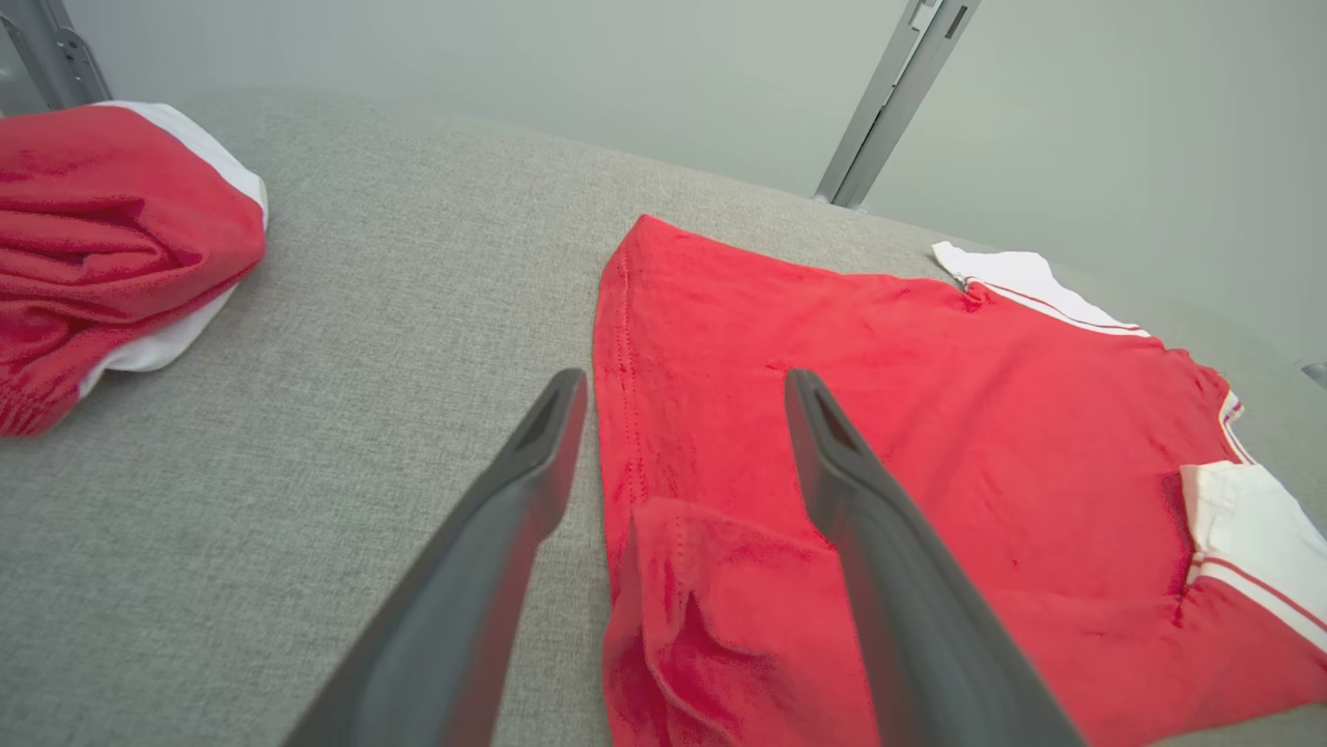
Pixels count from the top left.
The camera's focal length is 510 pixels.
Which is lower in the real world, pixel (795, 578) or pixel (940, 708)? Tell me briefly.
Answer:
Of pixel (795, 578) and pixel (940, 708), pixel (795, 578) is lower.
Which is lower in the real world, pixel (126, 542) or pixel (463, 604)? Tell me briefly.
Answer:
The one that's lower is pixel (126, 542).
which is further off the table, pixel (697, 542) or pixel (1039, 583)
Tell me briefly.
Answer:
Of pixel (697, 542) and pixel (1039, 583), pixel (697, 542) is higher.
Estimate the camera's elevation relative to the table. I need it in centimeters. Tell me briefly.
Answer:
The lens's height over the table is 18.0 centimeters.
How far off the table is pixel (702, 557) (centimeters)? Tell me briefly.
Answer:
Measured up from the table, pixel (702, 557) is at 3.0 centimeters.
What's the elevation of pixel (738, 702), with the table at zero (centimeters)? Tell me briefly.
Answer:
Relative to the table, the height of pixel (738, 702) is 1.6 centimeters.
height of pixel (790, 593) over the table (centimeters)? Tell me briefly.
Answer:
Measured up from the table, pixel (790, 593) is at 2.0 centimeters.
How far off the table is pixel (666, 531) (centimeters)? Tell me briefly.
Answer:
Pixel (666, 531) is 3.4 centimeters above the table.
